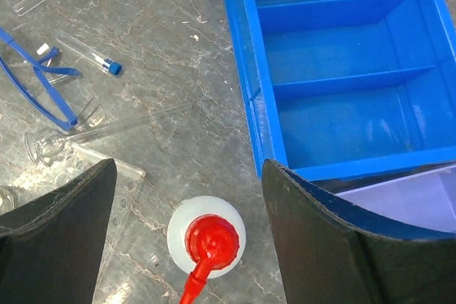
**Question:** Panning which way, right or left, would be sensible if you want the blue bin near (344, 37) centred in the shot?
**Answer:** right

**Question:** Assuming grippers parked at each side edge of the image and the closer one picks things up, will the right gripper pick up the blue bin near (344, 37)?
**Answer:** yes

